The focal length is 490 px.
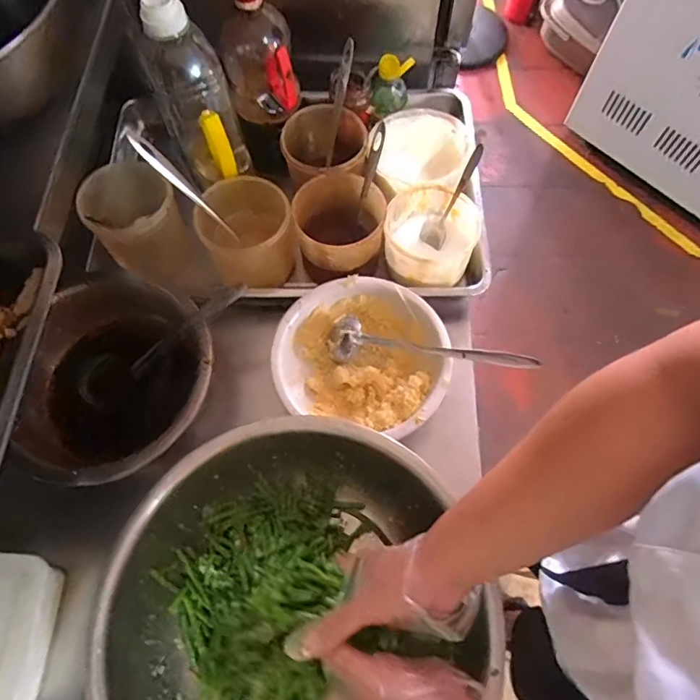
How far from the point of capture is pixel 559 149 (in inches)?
81.66

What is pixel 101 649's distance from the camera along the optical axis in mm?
473

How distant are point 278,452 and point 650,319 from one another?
1.61m

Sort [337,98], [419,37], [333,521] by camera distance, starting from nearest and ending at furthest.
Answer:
[333,521] < [337,98] < [419,37]

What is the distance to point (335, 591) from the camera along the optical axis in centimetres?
47.3

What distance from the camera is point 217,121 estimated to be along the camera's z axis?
2.061 feet

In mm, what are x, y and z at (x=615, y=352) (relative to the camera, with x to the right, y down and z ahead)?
(906, 9, 1686)

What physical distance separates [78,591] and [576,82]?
8.624ft

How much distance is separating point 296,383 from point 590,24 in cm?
228.5

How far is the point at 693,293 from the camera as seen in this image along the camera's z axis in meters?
1.73

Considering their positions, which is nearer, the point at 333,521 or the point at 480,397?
the point at 333,521

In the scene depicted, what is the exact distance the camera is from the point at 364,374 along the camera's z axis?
0.66 meters

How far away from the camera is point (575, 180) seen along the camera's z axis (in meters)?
1.97

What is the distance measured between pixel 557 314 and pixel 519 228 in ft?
1.12

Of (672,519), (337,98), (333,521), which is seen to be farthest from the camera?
(337,98)

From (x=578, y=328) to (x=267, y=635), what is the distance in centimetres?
155.1

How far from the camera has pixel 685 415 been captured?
31.7 cm

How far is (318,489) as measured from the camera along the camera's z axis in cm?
63.9

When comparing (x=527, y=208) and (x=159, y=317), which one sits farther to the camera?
(x=527, y=208)

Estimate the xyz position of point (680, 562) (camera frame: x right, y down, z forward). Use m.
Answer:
(0.188, 0.121, 0.282)

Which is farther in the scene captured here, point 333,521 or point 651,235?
point 651,235

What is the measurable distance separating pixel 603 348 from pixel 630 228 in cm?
51.2

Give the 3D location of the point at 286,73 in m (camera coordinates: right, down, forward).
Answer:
(-0.088, -0.386, 0.691)
